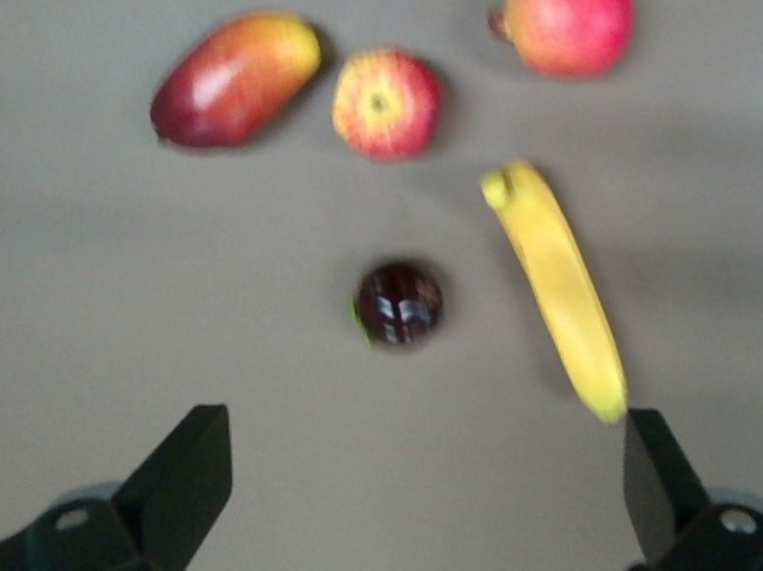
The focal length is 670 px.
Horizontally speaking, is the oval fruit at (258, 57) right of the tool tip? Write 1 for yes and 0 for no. 0
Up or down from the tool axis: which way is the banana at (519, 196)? up
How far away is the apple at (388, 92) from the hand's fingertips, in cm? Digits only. 26.9
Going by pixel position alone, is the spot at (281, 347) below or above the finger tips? above
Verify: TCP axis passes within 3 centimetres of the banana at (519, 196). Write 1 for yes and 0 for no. 0
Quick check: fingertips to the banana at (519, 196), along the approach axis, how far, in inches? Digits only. 9.5
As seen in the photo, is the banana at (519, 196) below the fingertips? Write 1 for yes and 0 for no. 0
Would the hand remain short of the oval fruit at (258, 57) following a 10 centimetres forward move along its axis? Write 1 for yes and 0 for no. 1
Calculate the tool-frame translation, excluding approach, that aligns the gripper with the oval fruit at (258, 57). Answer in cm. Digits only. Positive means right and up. -12.2, 12.2
